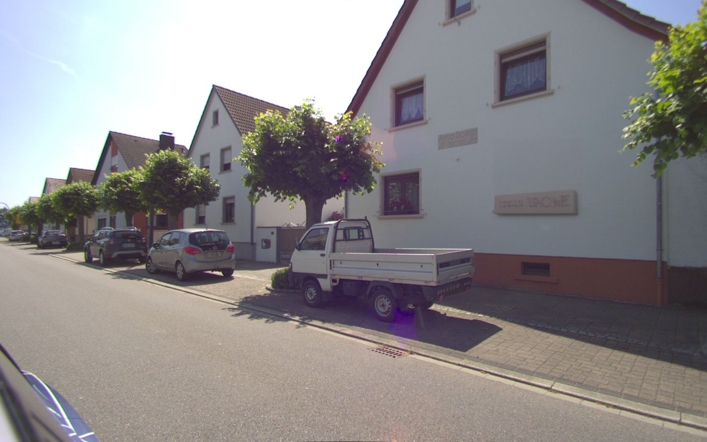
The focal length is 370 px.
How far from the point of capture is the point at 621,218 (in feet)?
25.9

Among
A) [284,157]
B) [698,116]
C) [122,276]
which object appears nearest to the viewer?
[698,116]

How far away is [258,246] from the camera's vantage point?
17.6 meters

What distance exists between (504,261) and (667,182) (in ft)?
12.1

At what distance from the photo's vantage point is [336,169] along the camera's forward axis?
30.9 feet

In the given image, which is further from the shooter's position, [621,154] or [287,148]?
[287,148]

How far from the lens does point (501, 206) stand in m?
9.70

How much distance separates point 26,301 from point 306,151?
686cm

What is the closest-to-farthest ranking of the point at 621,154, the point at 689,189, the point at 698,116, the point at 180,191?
the point at 698,116 → the point at 689,189 → the point at 621,154 → the point at 180,191

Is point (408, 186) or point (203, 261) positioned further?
point (408, 186)

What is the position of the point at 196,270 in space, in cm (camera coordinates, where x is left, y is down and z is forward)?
(460, 149, 1114)

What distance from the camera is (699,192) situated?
23.5 feet

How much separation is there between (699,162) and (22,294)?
1502cm

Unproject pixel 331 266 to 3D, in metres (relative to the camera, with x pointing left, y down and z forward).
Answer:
(0.31, 0.86, 7.01)

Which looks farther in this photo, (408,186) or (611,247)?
(408,186)

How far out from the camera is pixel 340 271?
269 inches

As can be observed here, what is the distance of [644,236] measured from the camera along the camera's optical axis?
25.1 ft

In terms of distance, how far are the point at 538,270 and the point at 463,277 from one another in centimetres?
402

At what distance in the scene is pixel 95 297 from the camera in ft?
28.0

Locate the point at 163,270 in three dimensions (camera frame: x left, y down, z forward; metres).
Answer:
(6.37, 1.70, 12.66)

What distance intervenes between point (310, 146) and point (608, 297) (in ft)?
25.4

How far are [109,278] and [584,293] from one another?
1389 centimetres

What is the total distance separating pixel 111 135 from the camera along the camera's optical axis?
3423 centimetres
